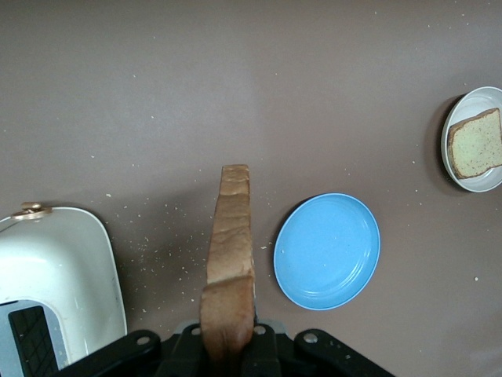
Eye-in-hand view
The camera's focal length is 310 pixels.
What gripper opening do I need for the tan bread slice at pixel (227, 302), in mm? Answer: Roughly 19 millimeters.
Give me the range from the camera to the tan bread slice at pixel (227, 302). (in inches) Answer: Roughly 4.4 inches.
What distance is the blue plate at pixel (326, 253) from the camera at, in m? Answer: Roughly 0.517 meters.
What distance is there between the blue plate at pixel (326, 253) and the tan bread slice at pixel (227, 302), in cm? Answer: Roughly 43.2 centimeters.
